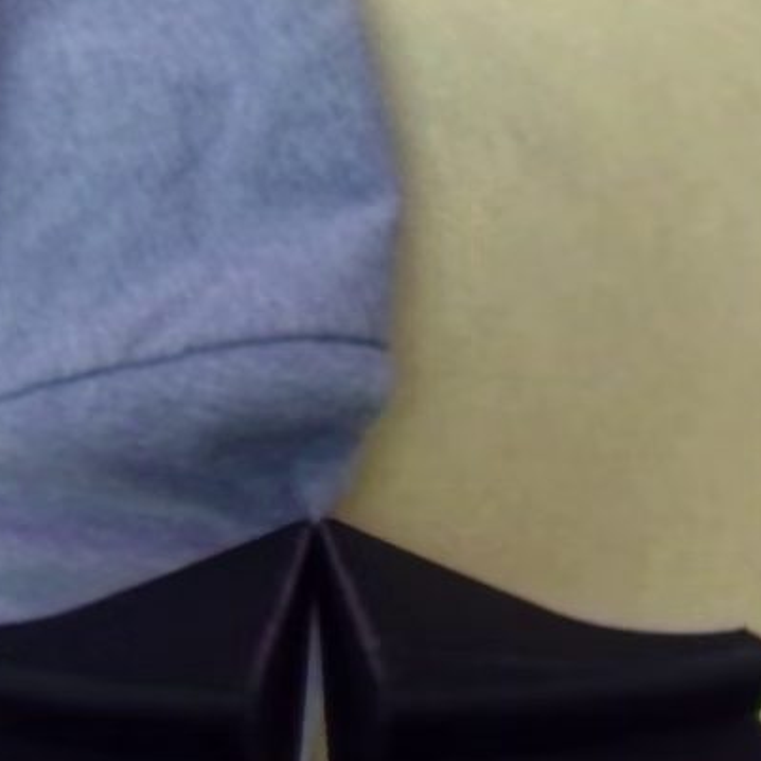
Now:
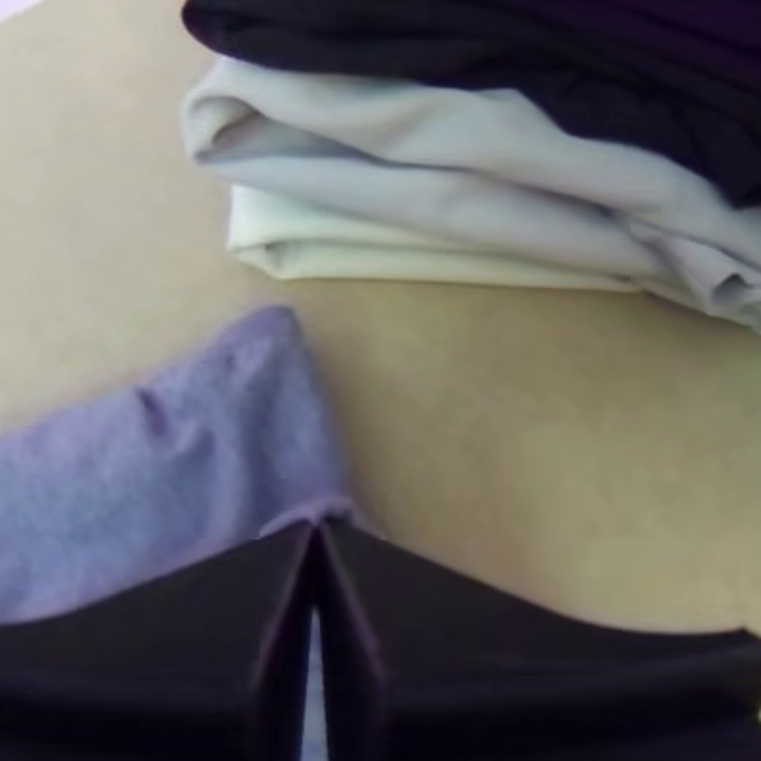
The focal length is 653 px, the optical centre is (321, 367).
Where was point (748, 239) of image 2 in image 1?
out of view
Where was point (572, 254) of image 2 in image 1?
out of view
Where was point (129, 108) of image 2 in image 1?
out of view
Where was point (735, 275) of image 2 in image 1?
out of view
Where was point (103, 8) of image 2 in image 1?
out of view
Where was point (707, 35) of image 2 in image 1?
out of view
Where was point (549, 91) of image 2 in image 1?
out of view
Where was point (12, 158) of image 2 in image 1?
out of view
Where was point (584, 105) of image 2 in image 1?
out of view
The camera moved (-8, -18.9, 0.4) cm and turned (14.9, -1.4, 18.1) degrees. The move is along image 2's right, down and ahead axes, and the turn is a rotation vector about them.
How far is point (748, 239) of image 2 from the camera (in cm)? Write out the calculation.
Match in image 1: out of view, so can't triangulate
Depth by eye ≈ 15.1 cm
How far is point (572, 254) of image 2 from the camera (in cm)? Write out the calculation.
Match in image 1: out of view, so can't triangulate
Depth by eye ≈ 17.9 cm
